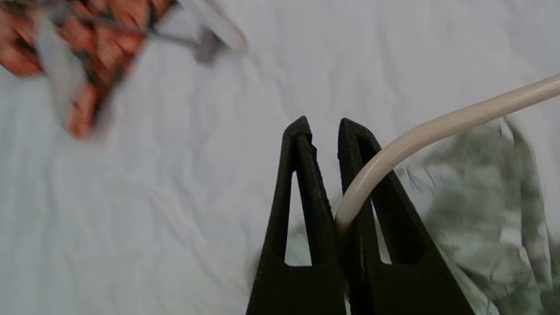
Operator: Could you figure out which of the spot at pixel (262,101) and the shirt at (507,221) is farther away?
Robot: The spot at pixel (262,101)
Operator: In this picture, how far from the camera is the spot at pixel (438,217)? (Unit: inches) Round it.
Robot: 15 inches
Operator: From the camera, how far is the spot at pixel (511,301)? (Unit: inches) Round it.
Robot: 13 inches
Operator: Which is the more faraway one, the spot at pixel (505,277) or the spot at pixel (146,92)?
Robot: The spot at pixel (146,92)
Operator: So which is further, the spot at pixel (170,151) or the spot at pixel (369,72)?
Robot: The spot at pixel (170,151)
Operator: Not the pixel distance, the real one: how far is the shirt at (507,221) from the spot at pixel (262,101)? (Unit: inches) Round it.
Robot: 12 inches
